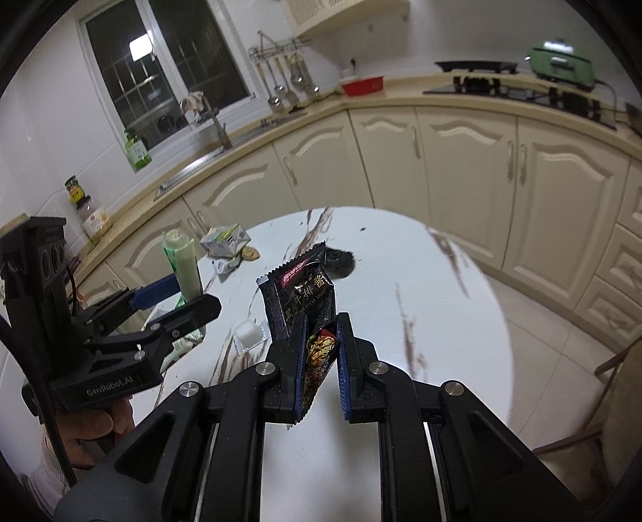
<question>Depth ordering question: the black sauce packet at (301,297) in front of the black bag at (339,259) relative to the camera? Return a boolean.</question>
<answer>True</answer>
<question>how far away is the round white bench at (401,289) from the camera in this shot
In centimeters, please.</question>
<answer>27.5 cm</answer>
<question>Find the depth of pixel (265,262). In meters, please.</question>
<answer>0.407 m</answer>
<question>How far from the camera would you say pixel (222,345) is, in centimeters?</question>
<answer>30.0 cm</answer>
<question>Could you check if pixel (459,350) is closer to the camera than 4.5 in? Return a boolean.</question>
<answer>False</answer>
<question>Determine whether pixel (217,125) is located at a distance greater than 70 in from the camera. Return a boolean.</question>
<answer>False</answer>
